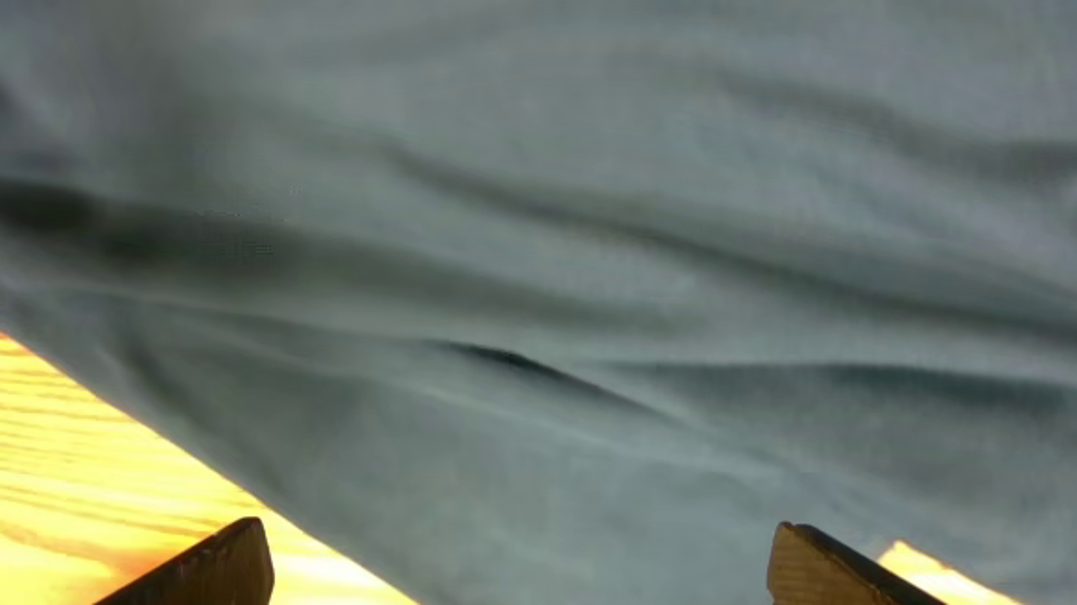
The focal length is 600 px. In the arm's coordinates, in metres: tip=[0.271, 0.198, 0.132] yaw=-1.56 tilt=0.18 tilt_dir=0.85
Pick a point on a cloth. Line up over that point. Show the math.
Cloth: at (585, 283)
Spot straight below the gripper: (584, 307)
Offset right in the image: about 0.000 m
Offset up in the image: about 0.010 m
Image right, in the arm's axes = (cos(yaw), sin(yaw)) = (cos(-1.56), sin(-1.56)) = (0.011, -1.000)
Image up, in the arm's axes = (-sin(yaw), cos(yaw)) = (1.000, 0.011)
Move = offset right * image right + offset up * image up = 0.000 * (0.011, -1.000) + 0.010 * (1.000, 0.011) = (0.010, 0.000) m
Target = tip + move = (0.271, 0.198) + (0.010, 0.000) = (0.281, 0.198) m
Distance to move = sqrt(0.010^2 + 0.000^2) = 0.010 m
Lined up before the move (within 0.02 m)? 0.010 < 0.02, so yes
